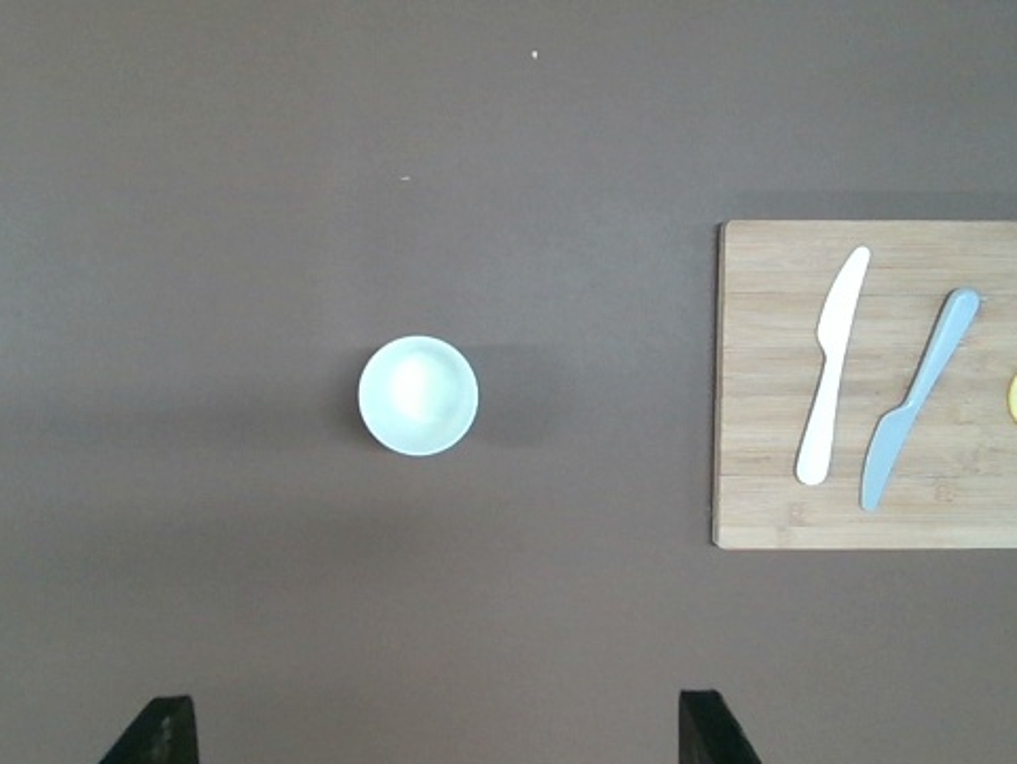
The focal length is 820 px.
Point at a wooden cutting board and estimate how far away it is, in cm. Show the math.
Position in the image: (977, 481)
Endpoints: (937, 223), (937, 547)
Apparent size = 547 - 223 = 324 px
Physical size ≈ 23.6 cm
Distance from the camera = focal length * physical size / apparent size = 820 * 23.6 / 324 = 59.7 cm
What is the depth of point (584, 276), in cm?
59.7
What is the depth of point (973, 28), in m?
0.581
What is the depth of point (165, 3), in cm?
58.0
